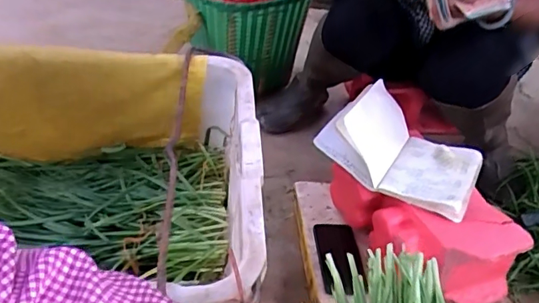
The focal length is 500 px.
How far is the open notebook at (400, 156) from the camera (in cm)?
89.5
